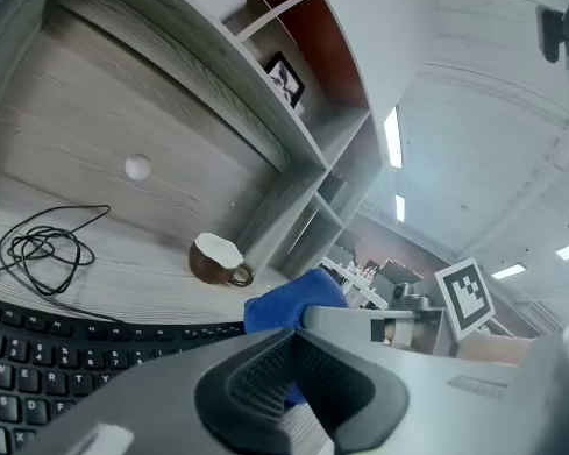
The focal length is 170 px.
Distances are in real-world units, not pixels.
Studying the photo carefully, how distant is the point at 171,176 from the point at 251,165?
189mm

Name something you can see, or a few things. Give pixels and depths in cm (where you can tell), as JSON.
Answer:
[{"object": "keyboard", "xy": [27, 346]}, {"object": "cloth", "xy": [291, 299], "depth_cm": 16.7}]

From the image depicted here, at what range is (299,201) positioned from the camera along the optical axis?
41.9cm

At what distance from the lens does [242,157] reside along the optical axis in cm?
40.6

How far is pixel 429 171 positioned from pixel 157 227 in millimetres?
3515

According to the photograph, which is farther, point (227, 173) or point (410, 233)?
point (410, 233)

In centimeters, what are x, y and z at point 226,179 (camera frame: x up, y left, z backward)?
(11.6, 13.9, -40.8)

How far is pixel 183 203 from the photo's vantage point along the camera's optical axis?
36.5 centimetres

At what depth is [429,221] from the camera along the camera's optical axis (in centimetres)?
346.5

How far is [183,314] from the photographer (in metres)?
0.199

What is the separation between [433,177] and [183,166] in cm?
351.4

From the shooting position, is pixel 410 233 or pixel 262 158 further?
pixel 410 233

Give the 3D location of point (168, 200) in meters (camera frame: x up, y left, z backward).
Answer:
(0.061, 0.249, -0.341)

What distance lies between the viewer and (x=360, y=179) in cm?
63.1

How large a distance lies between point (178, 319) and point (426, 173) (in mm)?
3598

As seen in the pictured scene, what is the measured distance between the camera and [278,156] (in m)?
0.446

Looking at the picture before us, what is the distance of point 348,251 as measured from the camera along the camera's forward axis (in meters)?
2.707

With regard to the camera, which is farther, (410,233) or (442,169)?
(410,233)
